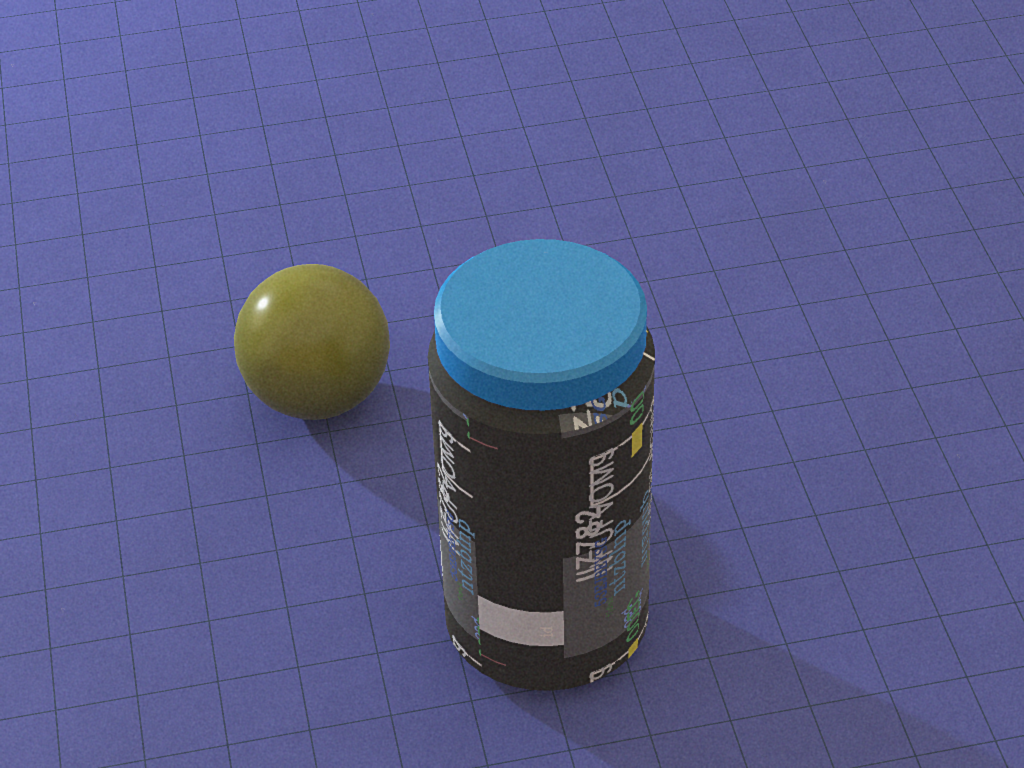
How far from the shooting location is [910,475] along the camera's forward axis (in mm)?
834

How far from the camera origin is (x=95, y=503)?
0.834m

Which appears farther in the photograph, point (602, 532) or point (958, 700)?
point (958, 700)

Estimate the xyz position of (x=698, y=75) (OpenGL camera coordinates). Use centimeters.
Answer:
(8.1, 13.4, -100.8)

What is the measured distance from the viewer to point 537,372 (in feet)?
2.189

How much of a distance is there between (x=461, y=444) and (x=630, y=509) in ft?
0.198

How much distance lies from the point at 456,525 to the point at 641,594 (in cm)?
7.2

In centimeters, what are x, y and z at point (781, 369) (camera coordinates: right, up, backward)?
(10.1, 0.5, -87.5)

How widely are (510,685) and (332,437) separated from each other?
0.138 meters

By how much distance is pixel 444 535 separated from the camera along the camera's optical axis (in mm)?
740

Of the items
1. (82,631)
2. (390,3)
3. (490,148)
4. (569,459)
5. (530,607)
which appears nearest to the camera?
(569,459)

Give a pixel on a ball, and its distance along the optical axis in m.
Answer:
[311,341], 0.822 m

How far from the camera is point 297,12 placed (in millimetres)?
1049

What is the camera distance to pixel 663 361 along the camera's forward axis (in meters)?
0.880

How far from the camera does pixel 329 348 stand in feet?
2.701

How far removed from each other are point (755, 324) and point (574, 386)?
23.7 cm

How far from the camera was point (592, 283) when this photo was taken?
694mm

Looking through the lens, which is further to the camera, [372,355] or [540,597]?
[372,355]
